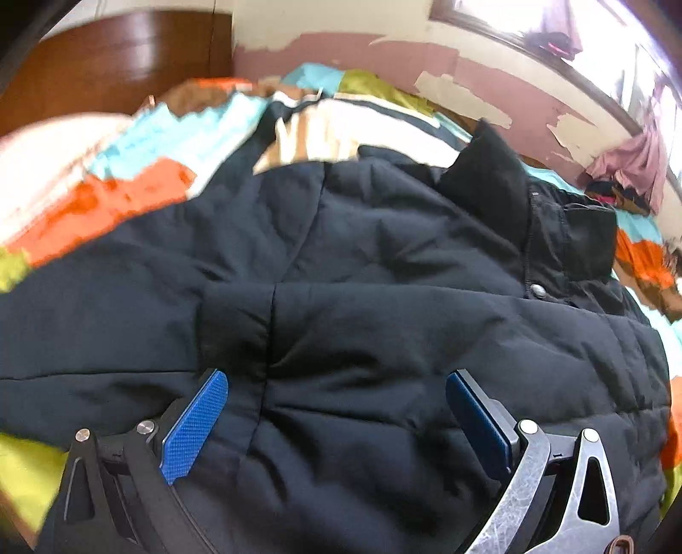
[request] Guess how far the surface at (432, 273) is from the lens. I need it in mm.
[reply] 166 millimetres.
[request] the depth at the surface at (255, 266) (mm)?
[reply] 154 millimetres.
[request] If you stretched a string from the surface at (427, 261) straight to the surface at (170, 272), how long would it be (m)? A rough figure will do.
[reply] 0.17 metres.
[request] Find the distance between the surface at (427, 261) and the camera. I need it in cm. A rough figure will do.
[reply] 17 centimetres.
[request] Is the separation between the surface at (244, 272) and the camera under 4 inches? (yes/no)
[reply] No.
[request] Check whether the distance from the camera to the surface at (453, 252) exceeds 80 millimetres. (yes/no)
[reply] Yes.
